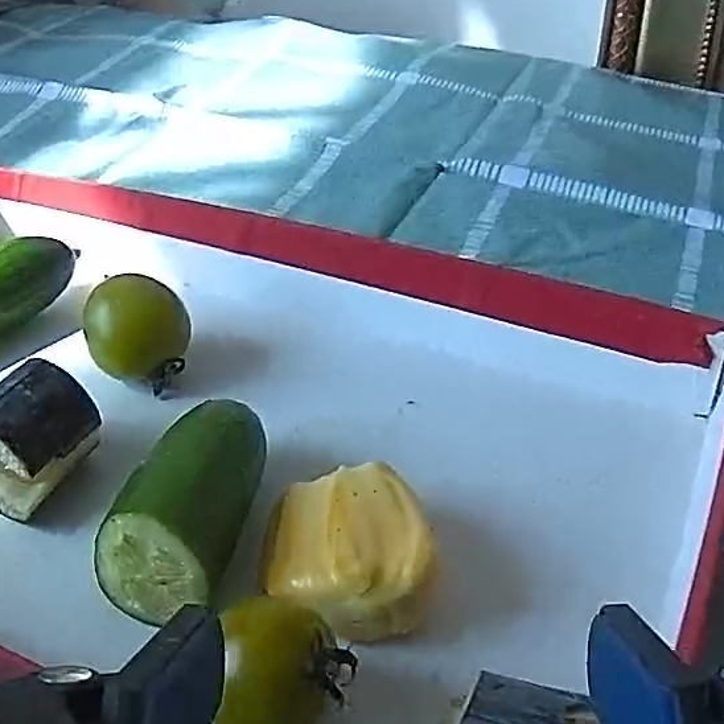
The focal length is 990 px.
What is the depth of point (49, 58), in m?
0.574
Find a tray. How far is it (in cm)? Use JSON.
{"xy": [559, 424], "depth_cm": 31.4}
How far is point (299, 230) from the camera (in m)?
0.348
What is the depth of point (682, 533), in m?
0.281
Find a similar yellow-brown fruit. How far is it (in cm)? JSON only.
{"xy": [353, 550], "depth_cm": 24.1}
